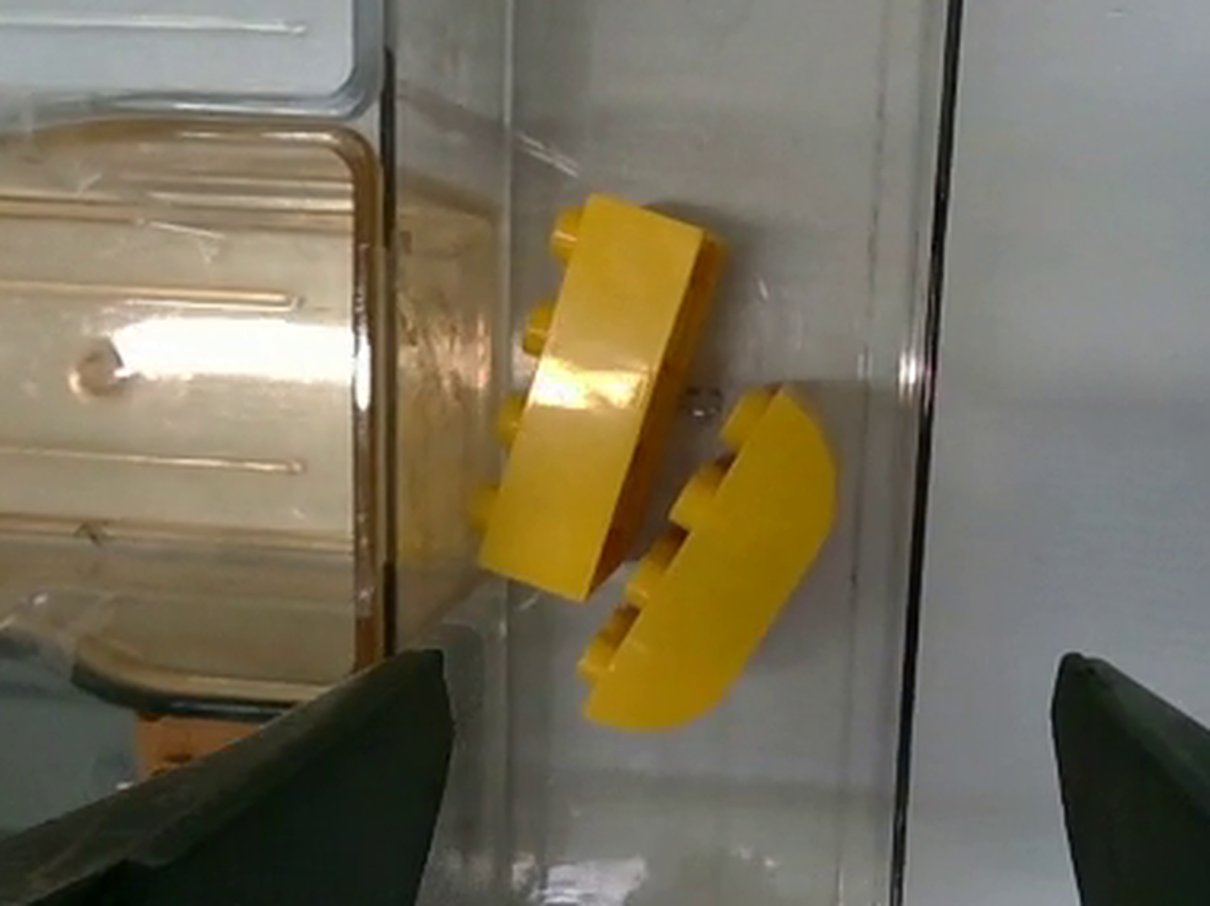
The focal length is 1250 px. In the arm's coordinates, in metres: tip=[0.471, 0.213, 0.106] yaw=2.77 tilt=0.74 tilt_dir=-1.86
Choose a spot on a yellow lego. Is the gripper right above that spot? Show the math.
Yellow lego: pixel (707, 597)
Where the gripper would land: (787, 603)
Gap right in the image ≈ -0.013 m
Gap up in the image ≈ 0.000 m
Image right, in the arm's axes = (cos(yaw), sin(yaw)) = (cos(2.77), sin(2.77)) = (-0.932, 0.363)
Image up, in the arm's axes = (-sin(yaw), cos(yaw)) = (-0.363, -0.932)
Move = gap right · image right + gap up · image up = -0.013 · (-0.932, 0.363) + 0.000 · (-0.363, -0.932) = (0.012, -0.005) m
Goal = tip + move = (0.471, 0.213) + (0.012, -0.005) = (0.483, 0.208) m
Length of the move = √(0.012² + (-0.005)²) = 0.013 m
Lined up (within 0.02 m)? 0.013 < 0.02, so yes
